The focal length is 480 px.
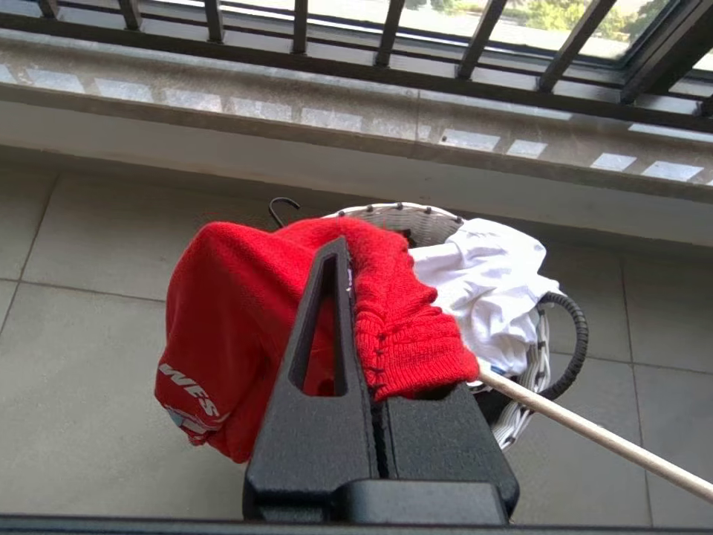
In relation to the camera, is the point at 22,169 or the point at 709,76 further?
the point at 22,169

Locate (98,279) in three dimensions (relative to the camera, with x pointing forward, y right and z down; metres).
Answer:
(0.895, -0.502, 0.024)

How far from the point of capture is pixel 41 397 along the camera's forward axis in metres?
0.803

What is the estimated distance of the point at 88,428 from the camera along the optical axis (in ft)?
2.620

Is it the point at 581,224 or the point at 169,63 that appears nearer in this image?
the point at 169,63

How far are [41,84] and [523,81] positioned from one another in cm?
75.7

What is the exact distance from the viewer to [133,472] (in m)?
0.785

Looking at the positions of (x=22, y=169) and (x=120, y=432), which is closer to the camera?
(x=120, y=432)

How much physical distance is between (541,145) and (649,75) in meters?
0.166

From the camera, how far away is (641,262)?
1.083 metres

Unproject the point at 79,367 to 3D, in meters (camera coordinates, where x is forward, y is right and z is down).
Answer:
(0.832, -0.503, 0.182)

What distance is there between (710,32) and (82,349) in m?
1.085

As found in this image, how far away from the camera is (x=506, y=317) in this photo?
0.580 meters

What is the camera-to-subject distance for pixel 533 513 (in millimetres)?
857

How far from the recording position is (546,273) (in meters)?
1.040

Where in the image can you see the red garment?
[252, 328]

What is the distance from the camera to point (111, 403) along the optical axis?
32.25 inches

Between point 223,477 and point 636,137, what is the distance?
90.4cm
